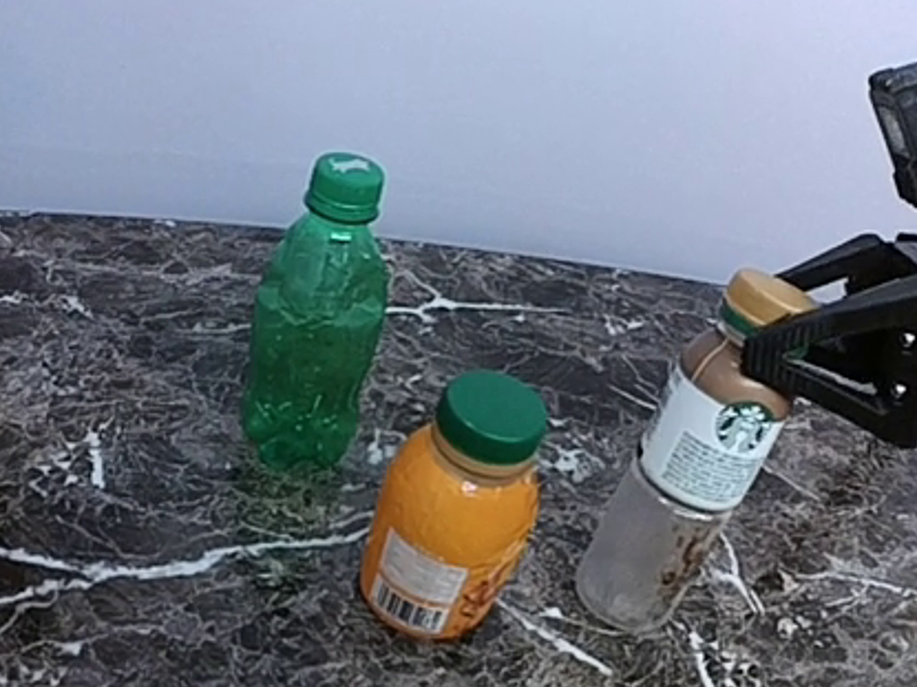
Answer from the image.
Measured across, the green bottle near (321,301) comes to 2.3in.
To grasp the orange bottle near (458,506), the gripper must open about 2.4in.
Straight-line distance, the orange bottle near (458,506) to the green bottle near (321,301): 4.2in.
